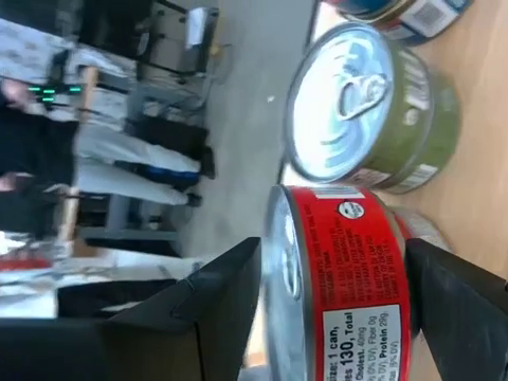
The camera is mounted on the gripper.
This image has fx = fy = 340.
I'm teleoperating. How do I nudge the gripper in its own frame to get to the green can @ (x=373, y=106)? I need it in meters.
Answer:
Right: 0.021 meters, then up: 0.039 meters, then forward: 0.066 meters
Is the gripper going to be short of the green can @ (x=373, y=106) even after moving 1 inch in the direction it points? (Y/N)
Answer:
Y
